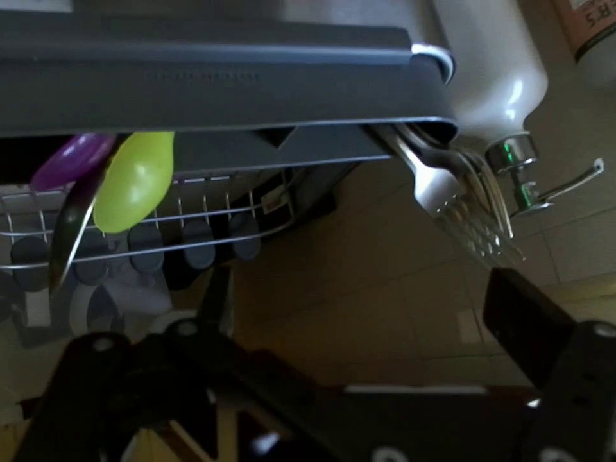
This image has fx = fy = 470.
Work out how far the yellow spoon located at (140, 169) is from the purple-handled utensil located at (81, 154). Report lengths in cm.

2.6cm

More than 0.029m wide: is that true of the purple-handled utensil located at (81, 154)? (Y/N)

N

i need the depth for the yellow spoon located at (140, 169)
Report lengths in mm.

205mm

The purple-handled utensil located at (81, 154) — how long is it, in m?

0.035m

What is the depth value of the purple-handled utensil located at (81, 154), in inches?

7.4in

